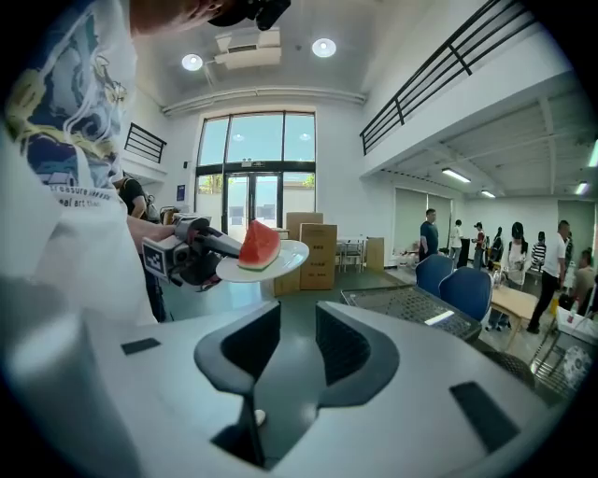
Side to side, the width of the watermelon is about 55 millimeters.
